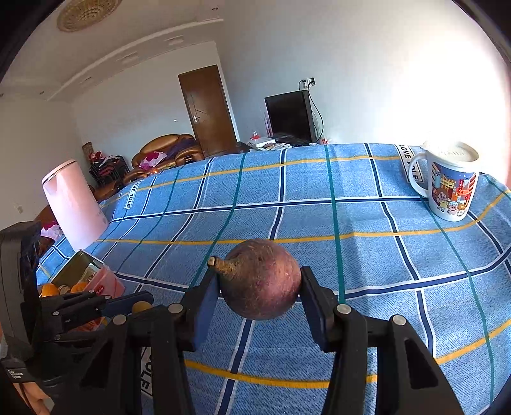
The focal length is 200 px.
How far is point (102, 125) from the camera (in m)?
2.83
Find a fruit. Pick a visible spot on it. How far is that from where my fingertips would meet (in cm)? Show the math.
Where the fingertips would meet: pixel (259, 274), depth ≈ 12.9 cm
Fruit: pixel (259, 277), depth ≈ 9.2 cm
Ahead = object depth - fingertip depth = 9.2 - 12.9 = -3.7 cm
Right of the fingertips ≈ 0.0 cm
Down from the fingertips ≈ -0.9 cm
Straight-line distance = sqrt(ahead^2 + right^2 + down^2) = sqrt((-3.7)^2 + 0.0^2 + (-0.9)^2) = 3.8 cm
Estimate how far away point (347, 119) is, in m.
1.14
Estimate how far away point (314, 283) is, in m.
0.10
